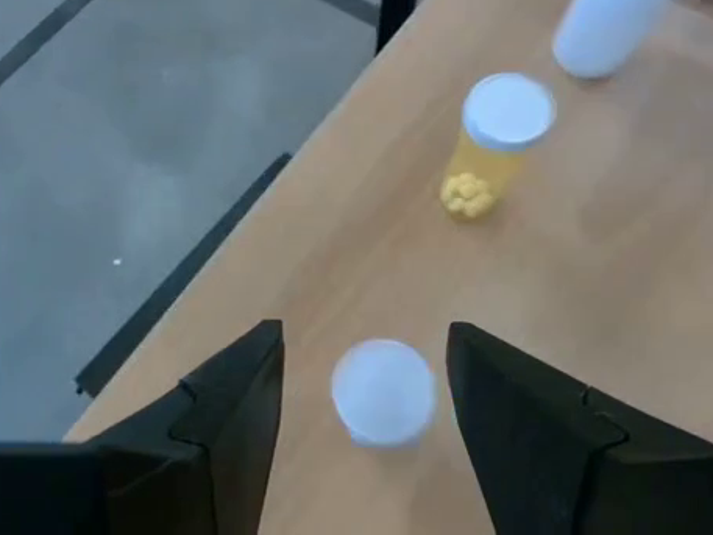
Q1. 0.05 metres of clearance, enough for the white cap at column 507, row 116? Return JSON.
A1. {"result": true}

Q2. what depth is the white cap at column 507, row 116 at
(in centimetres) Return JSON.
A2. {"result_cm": 16}

